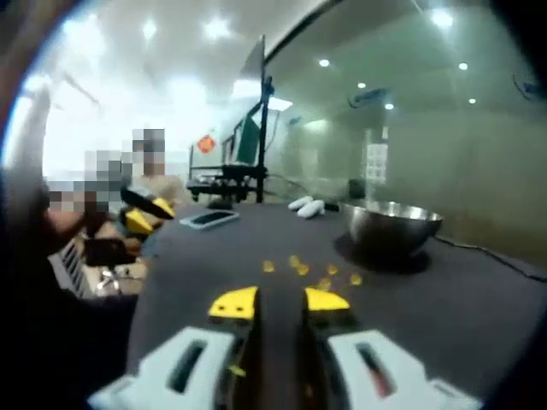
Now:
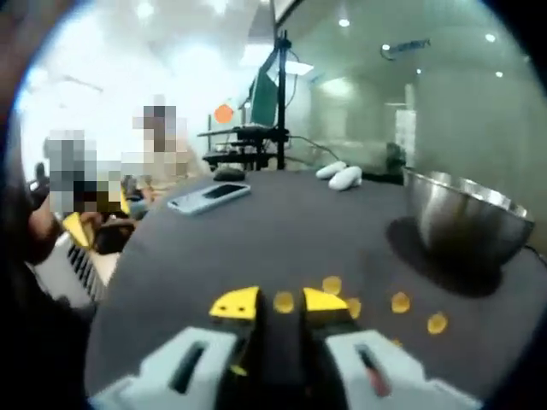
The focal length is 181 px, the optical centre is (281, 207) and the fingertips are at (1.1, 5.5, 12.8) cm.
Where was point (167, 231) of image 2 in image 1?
[174, 245]
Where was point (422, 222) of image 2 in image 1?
[352, 234]
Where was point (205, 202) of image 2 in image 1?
[203, 224]
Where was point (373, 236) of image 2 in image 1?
[327, 248]
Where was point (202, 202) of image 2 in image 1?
[200, 224]
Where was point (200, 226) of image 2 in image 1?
[200, 243]
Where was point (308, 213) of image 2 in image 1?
[280, 232]
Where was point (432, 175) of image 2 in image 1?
[358, 203]
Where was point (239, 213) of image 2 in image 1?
[230, 235]
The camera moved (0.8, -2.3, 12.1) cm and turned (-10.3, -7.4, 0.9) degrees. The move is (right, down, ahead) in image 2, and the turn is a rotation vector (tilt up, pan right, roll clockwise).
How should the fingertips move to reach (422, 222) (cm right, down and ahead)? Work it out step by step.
Same point in image 1: (352, 234)
Lens distortion: too large to triangulate
Estimated depth: about 13.7 cm
Right of the camera: about 13.9 cm
Down from the camera: about 1.5 cm
Offset = (right, down, depth) - fingertips = (13.9, 1.5, 13.7) - (1.1, 5.5, 12.8) = (12.8, -4.0, 0.9) cm
Is that point where the fingertips would close? no
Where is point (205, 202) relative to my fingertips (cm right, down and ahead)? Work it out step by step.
Same point in image 1: (203, 224)
Lens distortion: small
Without the rotation = (203, 224) rotated by (10.3, 7.4, -0.9) degrees = (230, 192)
Disparity in x = 230 - 205 = 25 px
Pixels from centre = 230 - 281 = -51 px
Depth = (focal length * move right - pixels from centre * move ahead) / disparity = (181 * 0.8 - (-51) * 12.1) / 25 = (144.8 - (-617.1)) / 25 = 761.9 / 25 = 30.5 cm
Right of the camera: about -13.7 cm
Down from the camera: about -0.9 cm
Offset = (right, down, depth) - fingertips = (-13.7, -0.9, 30.5) - (1.1, 5.5, 12.8) = (-14.8, -6.4, 17.7) cm
Is that point where the fingertips would close? no
